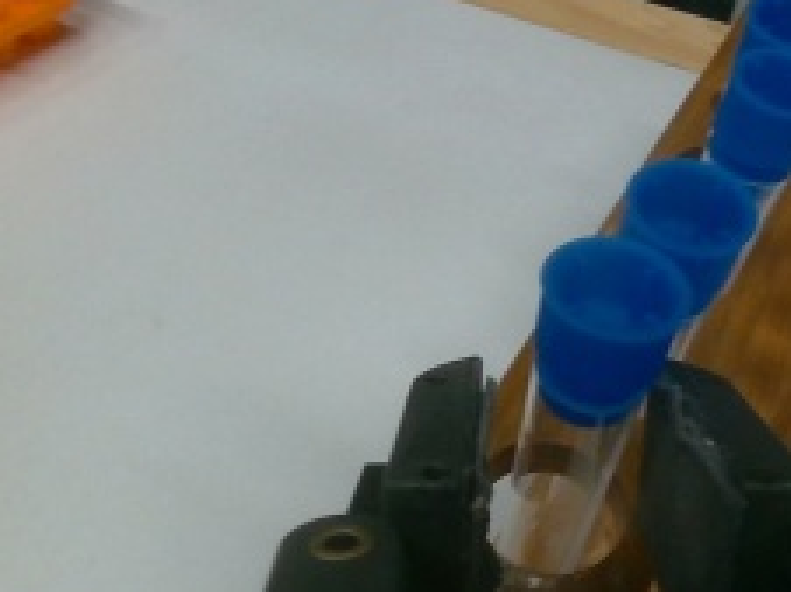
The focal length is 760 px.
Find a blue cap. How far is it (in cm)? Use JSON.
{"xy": [617, 296], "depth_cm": 7.5}
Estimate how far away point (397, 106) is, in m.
0.33
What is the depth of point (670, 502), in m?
0.09
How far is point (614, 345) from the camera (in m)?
0.07
